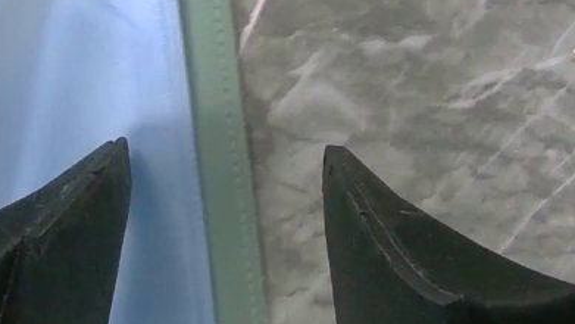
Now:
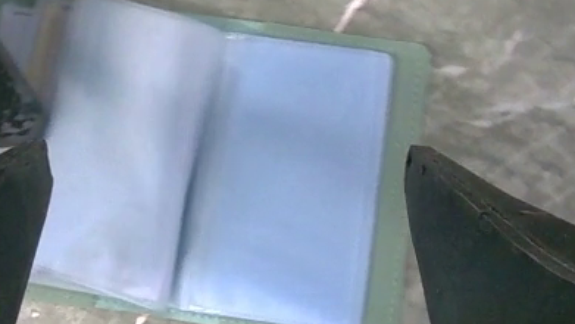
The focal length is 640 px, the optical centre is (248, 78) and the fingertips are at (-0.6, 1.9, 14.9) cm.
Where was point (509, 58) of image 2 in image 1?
[484, 12]
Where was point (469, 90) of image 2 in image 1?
[440, 64]
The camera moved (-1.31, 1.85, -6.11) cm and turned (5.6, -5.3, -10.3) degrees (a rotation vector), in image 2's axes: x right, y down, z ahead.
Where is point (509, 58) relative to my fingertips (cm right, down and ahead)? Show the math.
Match in image 1: (484, 12)
Lens distortion: small
Corrected for the turn = (484, 12) rotated by (-5.6, 5.3, 10.3) degrees = (556, 123)
Disparity in y = 123 - 58 = 65 px
Pixels from centre = 123 - 78 = 45 px
Depth = (focal length × move down - pixels from centre × move ahead) / disparity = (640 × 1.85 - 45 × (-6.11)) / 65 = (1184 - (-274.95)) / 65 = 1458.95 / 65 = 22.4 cm
Right of the camera = (x - centre x) × depth / focal length = (509 - 248) × 22.4 / 640 = 9.1 cm
Down from the camera = (y - centre y) × depth / focal length = (58 - 78) × 22.4 / 640 = -0.7 cm
Offset = (right, down, depth) - fingertips = (9.1, -0.7, 22.4) - (-0.6, 1.9, 14.9) = (9.7, -2.6, 7.5) cm
Between the fingers? no
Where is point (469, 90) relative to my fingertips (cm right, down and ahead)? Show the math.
Match in image 1: (440, 64)
Lens distortion: small
Corrected for the turn = (440, 64) rotated by (-5.6, 5.3, 10.3) degrees = (501, 168)
Disparity in y = 168 - 90 = 78 px
Pixels from centre = 168 - 78 = 90 px
Depth = (focal length × move down - pixels from centre × move ahead) / disparity = (640 × 1.85 - 90 × (-6.11)) / 78 = (1184 - (-549.9)) / 78 = 1733.9 / 78 = 22.2 cm
Right of the camera = (x - centre x) × depth / focal length = (469 - 248) × 22.2 / 640 = 7.7 cm
Down from the camera = (y - centre y) × depth / focal length = (90 - 78) × 22.2 / 640 = 0.4 cm
Offset = (right, down, depth) - fingertips = (7.7, 0.4, 22.2) - (-0.6, 1.9, 14.9) = (8.3, -1.5, 7.3) cm
Between the fingers? no
